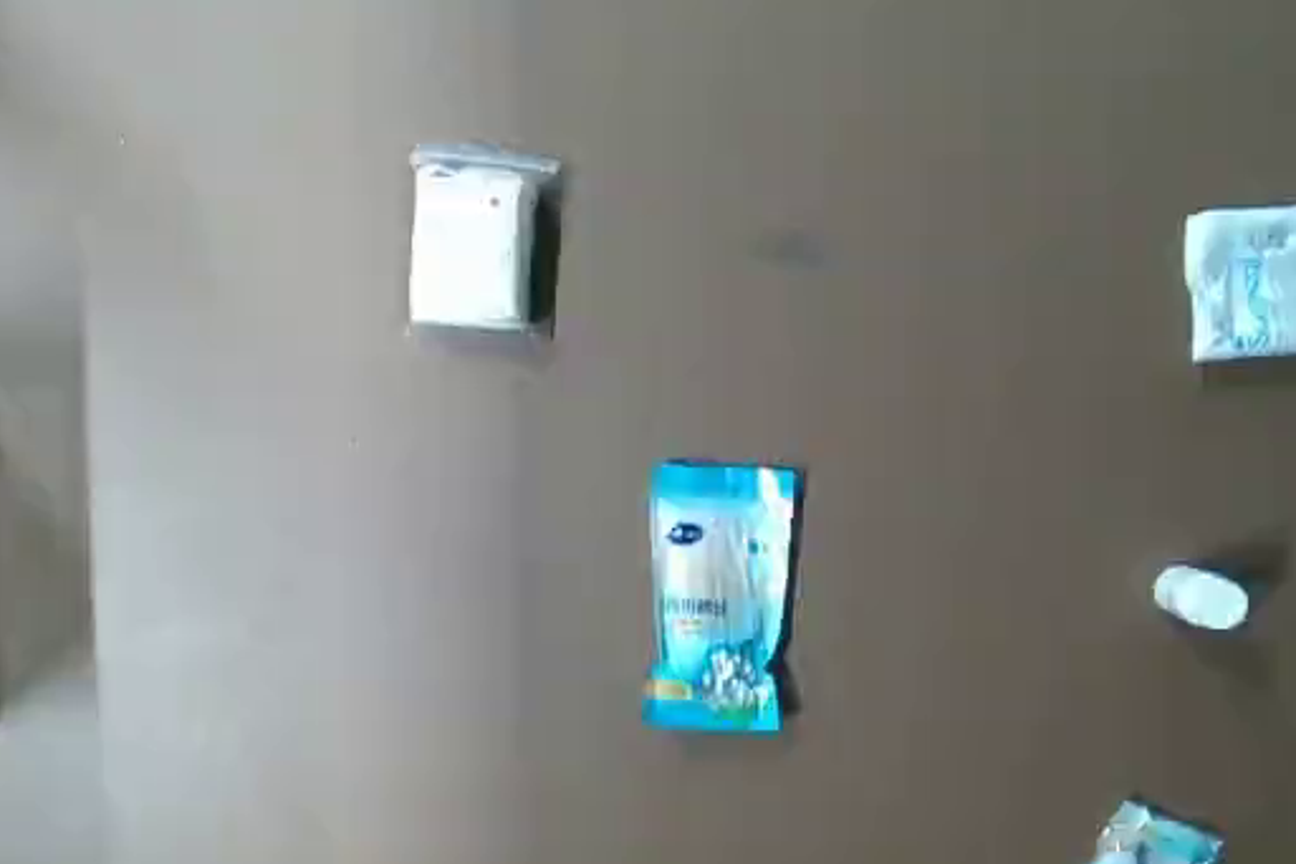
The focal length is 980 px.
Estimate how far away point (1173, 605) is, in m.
0.60
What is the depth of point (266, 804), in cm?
68.9
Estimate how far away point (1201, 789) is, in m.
0.65
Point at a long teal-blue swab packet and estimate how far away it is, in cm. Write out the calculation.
Position in the image: (721, 519)
Endpoints: (714, 728), (726, 466)
Apparent size = √((726 - 714)² + (728 - 466)²) = 262 px
Actual size ≈ 17.2 cm
Depth = focal length × actual size / apparent size = 980 × 17.2 / 262 = 64.3 cm
